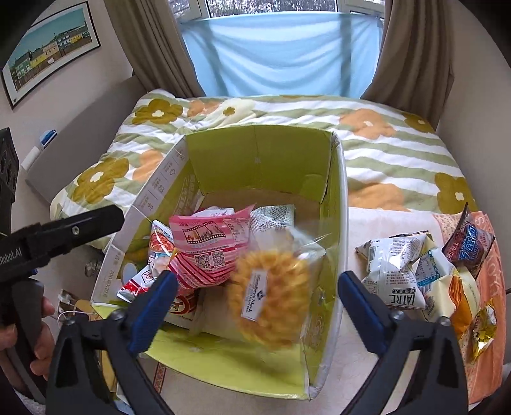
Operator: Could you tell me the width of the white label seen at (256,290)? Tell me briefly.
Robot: 21mm
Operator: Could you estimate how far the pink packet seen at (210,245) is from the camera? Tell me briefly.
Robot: 179mm from the camera.
